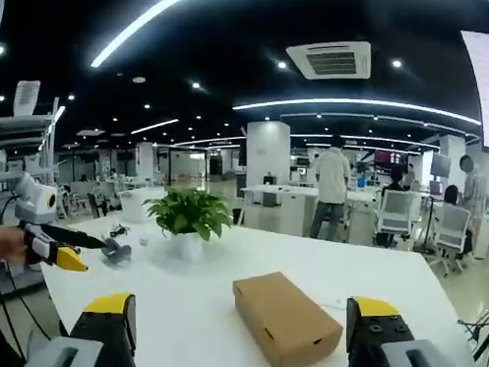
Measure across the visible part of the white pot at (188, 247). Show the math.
True span ≈ 13.7 cm
Edges: (172, 246), (202, 246)
Span in pixels = 202 − 172 = 30 px
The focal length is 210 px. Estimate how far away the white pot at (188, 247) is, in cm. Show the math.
Depth = focal length × true span / span in pixels = 210 × 13.7 / 30 = 95.9 cm
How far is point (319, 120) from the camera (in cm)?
510.3
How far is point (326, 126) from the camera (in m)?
5.335
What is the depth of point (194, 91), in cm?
341.7
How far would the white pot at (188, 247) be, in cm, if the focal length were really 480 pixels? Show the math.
Depth = focal length × true span / span in pixels = 480 × 13.7 / 30 = 219.2 cm
